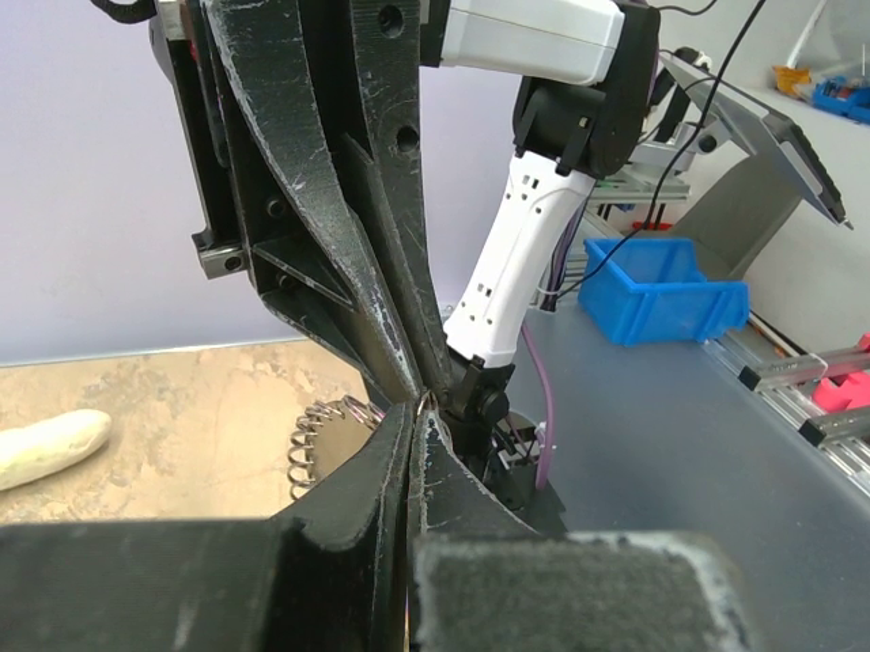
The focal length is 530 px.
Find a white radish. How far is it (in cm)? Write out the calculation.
Position in the image: (48, 450)
Edge pixels: (46, 419), (60, 470)
Size in pixels = sqrt((60 - 46)^2 + (470 - 419)^2) = 53 px
True size: about 5.2 cm
Depth = focal length * true size / size in pixels = 530 * 5.2 / 53 = 52.0 cm
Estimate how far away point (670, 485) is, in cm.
60.8
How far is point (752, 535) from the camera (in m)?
0.034
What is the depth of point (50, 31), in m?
0.513
